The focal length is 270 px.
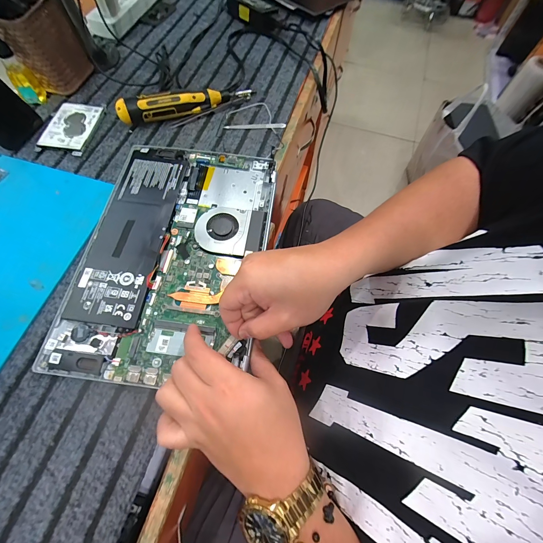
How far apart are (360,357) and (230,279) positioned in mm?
180

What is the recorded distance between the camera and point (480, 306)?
0.723 ft

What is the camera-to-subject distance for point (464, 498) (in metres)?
0.181

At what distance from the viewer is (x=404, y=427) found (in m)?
0.236

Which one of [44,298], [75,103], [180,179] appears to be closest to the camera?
[44,298]

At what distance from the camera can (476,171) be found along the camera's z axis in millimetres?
296

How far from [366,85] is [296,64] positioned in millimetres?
1523

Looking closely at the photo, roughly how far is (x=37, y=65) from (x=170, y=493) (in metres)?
0.613

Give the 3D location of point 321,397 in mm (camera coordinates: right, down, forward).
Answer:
(62, 157, 337)

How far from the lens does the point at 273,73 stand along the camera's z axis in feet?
1.667

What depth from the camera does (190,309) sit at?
31.6cm

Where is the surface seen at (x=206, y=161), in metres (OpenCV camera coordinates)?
(-0.096, -0.162, 0.401)

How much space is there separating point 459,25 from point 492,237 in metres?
2.244

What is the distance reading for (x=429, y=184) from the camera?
30.9 cm

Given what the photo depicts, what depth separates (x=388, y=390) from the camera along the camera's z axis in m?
0.267

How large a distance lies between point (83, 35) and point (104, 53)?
0.042 meters

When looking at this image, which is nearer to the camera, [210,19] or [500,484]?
[500,484]

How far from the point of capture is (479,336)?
0.224 meters

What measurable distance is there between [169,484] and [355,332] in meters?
0.252

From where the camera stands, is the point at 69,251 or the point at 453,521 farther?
the point at 69,251

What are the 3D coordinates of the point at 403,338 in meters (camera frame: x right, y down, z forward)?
(0.136, 0.069, 0.281)

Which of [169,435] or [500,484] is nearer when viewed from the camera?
[500,484]

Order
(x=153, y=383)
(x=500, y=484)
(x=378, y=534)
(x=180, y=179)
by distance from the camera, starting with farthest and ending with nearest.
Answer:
1. (x=180, y=179)
2. (x=153, y=383)
3. (x=378, y=534)
4. (x=500, y=484)
